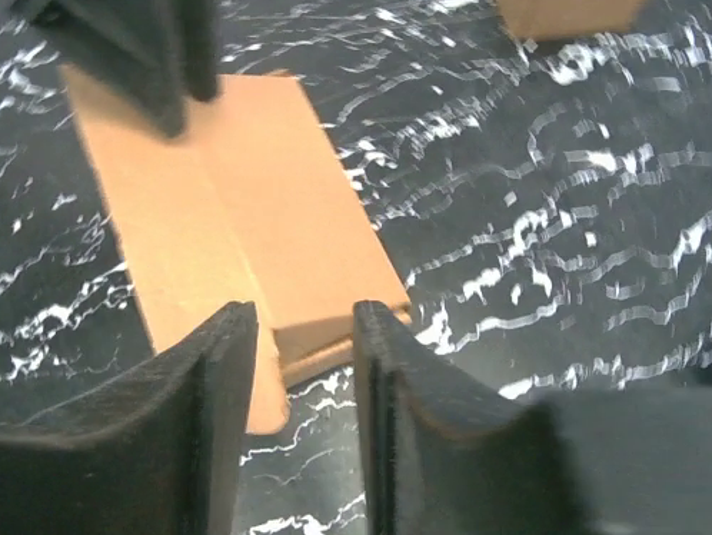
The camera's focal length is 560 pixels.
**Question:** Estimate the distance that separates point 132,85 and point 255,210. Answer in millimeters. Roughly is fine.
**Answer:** 82 mm

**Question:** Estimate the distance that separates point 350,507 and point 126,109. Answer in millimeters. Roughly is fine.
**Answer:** 247 mm

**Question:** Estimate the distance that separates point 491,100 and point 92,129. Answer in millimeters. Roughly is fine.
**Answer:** 285 mm

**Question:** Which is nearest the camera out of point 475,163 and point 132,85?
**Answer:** Point 132,85

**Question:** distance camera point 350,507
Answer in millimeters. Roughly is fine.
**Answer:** 320 mm

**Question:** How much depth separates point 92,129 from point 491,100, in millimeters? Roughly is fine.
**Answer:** 159 mm

